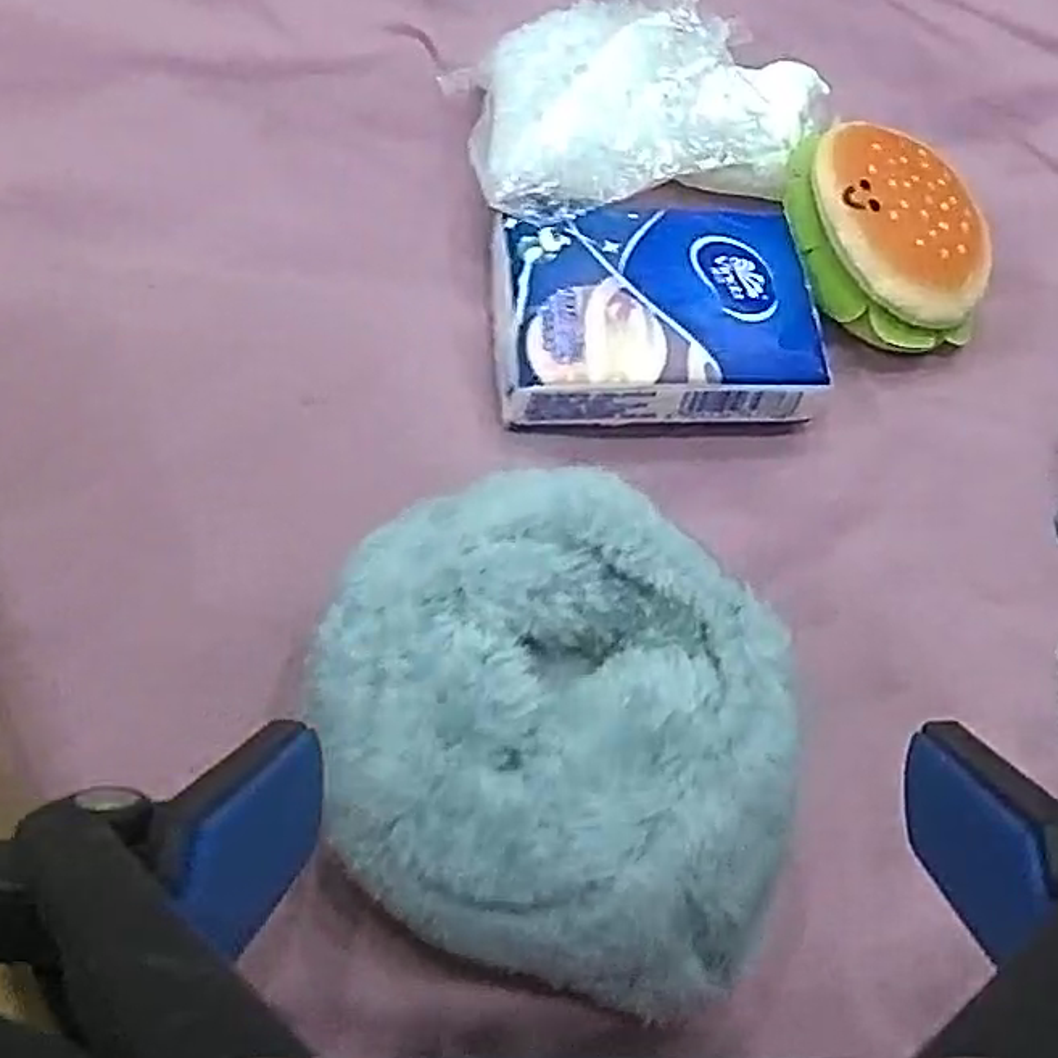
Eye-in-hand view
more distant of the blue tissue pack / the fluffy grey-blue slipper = the blue tissue pack
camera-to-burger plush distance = 11.1 inches
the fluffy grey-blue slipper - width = 3.2 inches
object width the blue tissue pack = 3.0 inches
